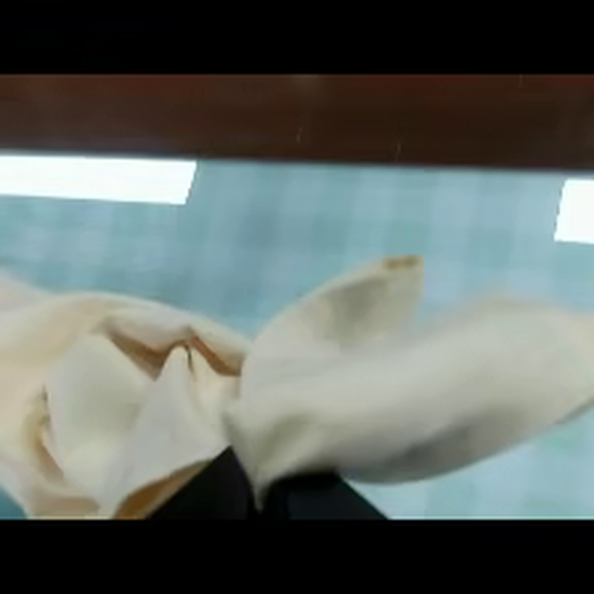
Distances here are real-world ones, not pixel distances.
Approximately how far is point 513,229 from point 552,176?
0.07 metres

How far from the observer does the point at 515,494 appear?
0.49 meters

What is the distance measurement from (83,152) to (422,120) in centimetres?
39.9

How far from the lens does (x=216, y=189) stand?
0.67 m

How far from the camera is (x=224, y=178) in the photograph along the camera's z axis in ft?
2.19

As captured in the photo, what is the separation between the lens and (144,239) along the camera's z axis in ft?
2.20

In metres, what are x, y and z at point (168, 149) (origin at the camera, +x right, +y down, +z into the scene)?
(-0.104, -0.210, 0.709)

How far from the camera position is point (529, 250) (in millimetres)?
551

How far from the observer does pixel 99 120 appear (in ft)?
2.38

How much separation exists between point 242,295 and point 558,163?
1.093 feet

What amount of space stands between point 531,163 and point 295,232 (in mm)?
241

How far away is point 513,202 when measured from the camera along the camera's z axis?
0.57 meters

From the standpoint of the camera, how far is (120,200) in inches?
27.53

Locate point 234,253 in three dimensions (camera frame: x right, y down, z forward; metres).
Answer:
(-0.024, -0.080, 0.636)

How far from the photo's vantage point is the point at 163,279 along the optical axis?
0.65m

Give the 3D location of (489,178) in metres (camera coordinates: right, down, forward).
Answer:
(0.222, -0.145, 0.583)

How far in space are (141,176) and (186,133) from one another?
0.07 meters

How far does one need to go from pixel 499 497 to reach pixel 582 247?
23.2cm
